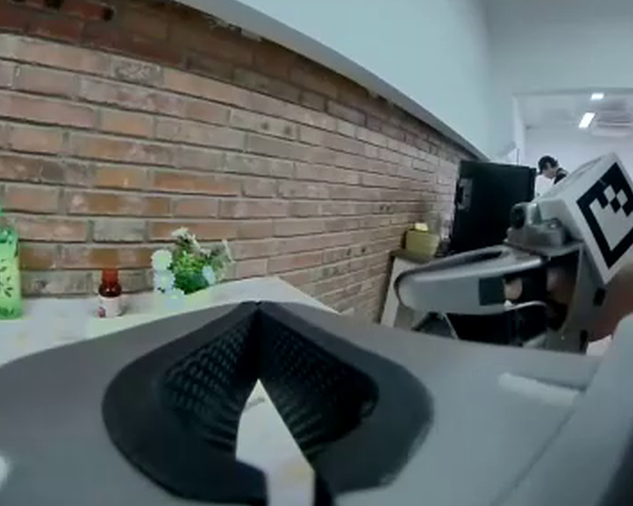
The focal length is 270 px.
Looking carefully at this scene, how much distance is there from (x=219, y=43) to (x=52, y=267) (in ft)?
2.125

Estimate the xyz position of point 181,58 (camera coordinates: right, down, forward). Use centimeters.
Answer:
(-29.5, -42.8, 44.4)

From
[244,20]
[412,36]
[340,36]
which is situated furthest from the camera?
[412,36]

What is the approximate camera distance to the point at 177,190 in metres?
0.548

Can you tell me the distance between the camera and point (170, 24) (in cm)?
39.3

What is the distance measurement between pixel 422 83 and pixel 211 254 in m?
1.143

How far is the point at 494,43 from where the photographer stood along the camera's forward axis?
2183 millimetres

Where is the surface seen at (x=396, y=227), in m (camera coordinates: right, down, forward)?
(0.404, -0.116, 1.388)

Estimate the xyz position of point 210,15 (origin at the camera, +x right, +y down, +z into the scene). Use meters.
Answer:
(-0.241, -0.567, 0.447)

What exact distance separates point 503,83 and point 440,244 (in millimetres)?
2268

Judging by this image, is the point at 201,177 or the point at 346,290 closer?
the point at 201,177

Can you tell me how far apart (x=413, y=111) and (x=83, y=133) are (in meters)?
1.288

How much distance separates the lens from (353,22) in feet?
2.053

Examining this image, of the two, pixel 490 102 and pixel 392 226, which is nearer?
pixel 392 226

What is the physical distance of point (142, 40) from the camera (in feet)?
1.206

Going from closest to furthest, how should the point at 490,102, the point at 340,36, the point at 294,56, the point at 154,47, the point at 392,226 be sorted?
the point at 154,47
the point at 340,36
the point at 294,56
the point at 392,226
the point at 490,102

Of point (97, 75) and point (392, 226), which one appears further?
point (392, 226)

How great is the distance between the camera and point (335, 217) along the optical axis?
0.997 meters

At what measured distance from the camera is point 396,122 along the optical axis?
1.178 m

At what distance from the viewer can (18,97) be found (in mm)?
246

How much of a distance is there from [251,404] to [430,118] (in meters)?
1.410

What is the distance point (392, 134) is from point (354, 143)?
31.5 centimetres

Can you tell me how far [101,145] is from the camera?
395 mm
